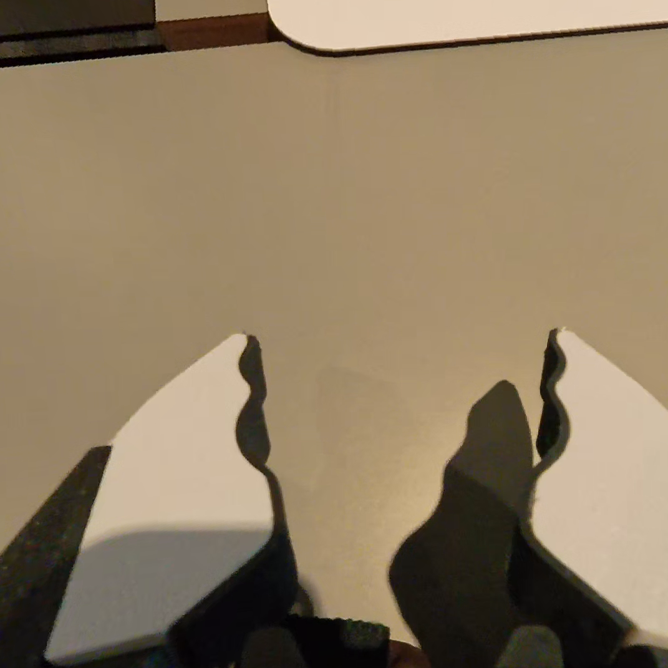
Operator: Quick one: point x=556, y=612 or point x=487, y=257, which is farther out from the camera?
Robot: Point x=487, y=257
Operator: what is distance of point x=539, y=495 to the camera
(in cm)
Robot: 7.4 cm
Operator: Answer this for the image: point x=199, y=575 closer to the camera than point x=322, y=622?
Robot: Yep
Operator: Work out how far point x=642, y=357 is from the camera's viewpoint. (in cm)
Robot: 16.0 cm
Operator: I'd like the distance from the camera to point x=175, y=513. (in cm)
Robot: 7.8 cm
